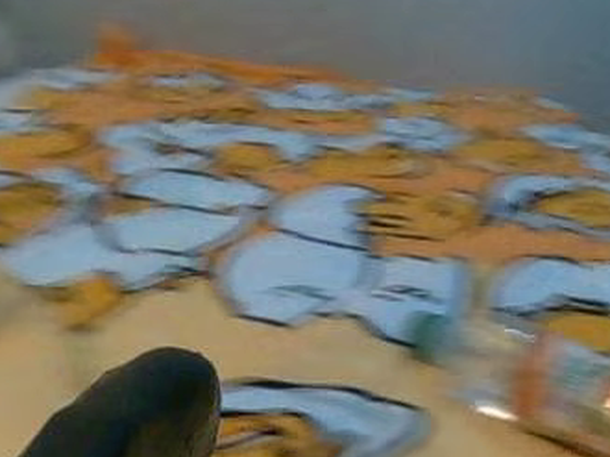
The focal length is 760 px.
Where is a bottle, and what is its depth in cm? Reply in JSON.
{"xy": [520, 372], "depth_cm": 39.6}
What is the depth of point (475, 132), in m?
0.98
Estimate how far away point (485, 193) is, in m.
0.76
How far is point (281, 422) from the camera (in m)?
0.37
